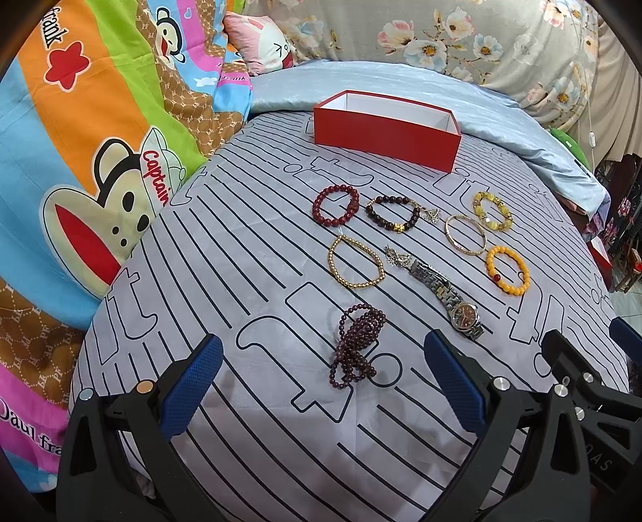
> I'd like the distance from the camera to the red box located at x=385, y=133.
[A] 18.1 in
[B] 8.9 in
[C] 12.7 in
C
> Estimate the distance from the camera to the striped sheet located at x=248, y=281.
[A] 8.2 in
[B] 28.7 in
[C] 12.4 in
[D] 18.9 in
A
> What is the distance between the camera and the watch located at x=444, y=293?
[A] 7.5 in
[B] 14.8 in
[C] 29.1 in
A
> How far does the point at x=365, y=401 lie from the point of view of this shot?
[A] 5.7 in
[B] 3.9 in
A
> Of the point at x=208, y=372 and the point at x=330, y=403, which lies nearer to the camera?
[A] the point at x=208, y=372
[B] the point at x=330, y=403
A
> Which of the two, the point at x=389, y=239 or the point at x=351, y=398, is further from the camera?
[A] the point at x=389, y=239
[B] the point at x=351, y=398
A
> Are the camera and the point at x=461, y=421 more than 6.4 in apart?
[A] Yes
[B] No
B
